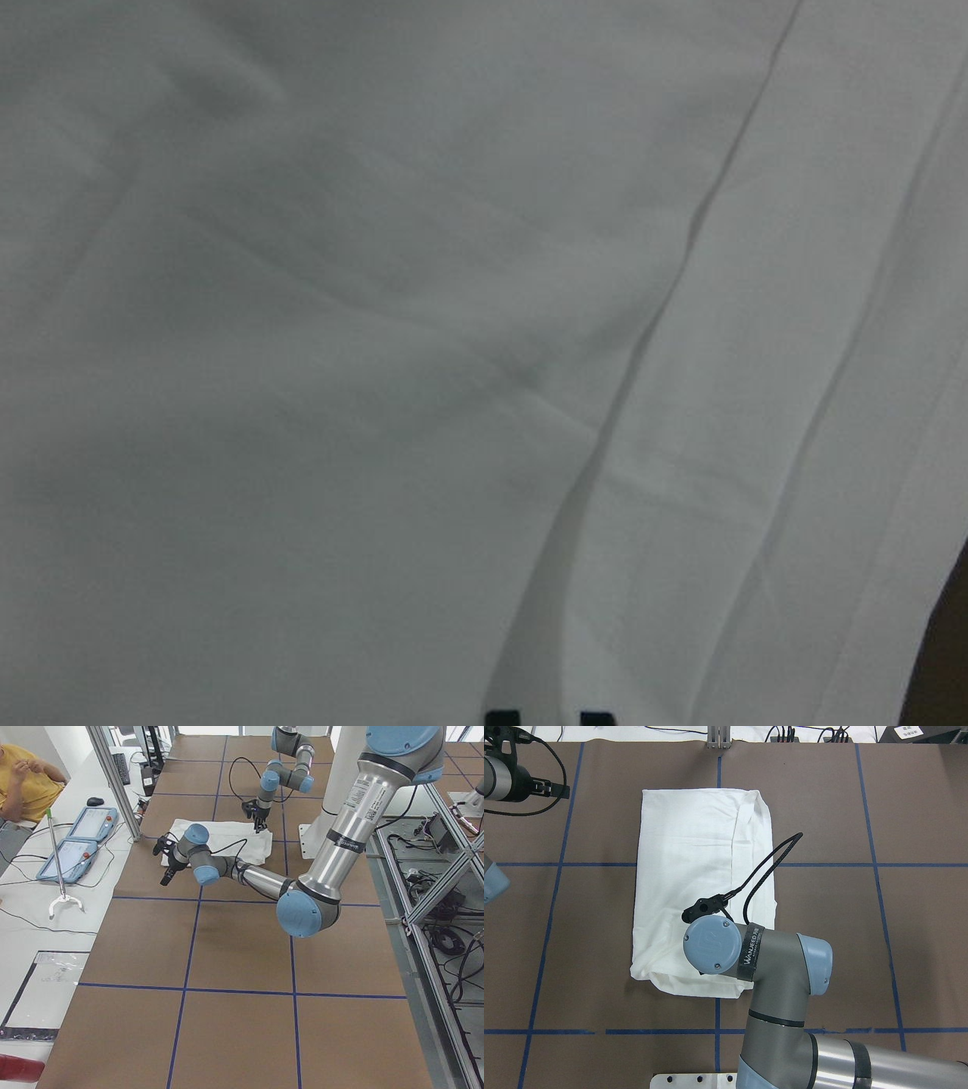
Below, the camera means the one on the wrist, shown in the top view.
### For this image, determine the depth of the cloth at pixel (380,304).
A. 0.18 m
B. 0.12 m
A

### Identify whichever of the surface at (173,652) and the surface at (761,180) lies farther from the camera.
A. the surface at (173,652)
B. the surface at (761,180)
B

### Say the depth of the surface at (317,566).
A. 0.33 m
B. 0.62 m
C. 0.17 m
C

### the surface at (514,576) vs the surface at (959,107), which is further away
A. the surface at (959,107)
B. the surface at (514,576)
A

### What's the distance to the surface at (113,146) from the camera position?
A. 0.18 m
B. 0.37 m
A

### distance from camera to the surface at (366,168)?
A. 0.35 m
B. 0.18 m
C. 0.10 m
D. 0.65 m
B

### Find the real distance, not the image one, between the surface at (761,180) and the cloth at pixel (380,304).
A. 0.01 m
B. 0.05 m
C. 0.03 m
D. 0.11 m
D

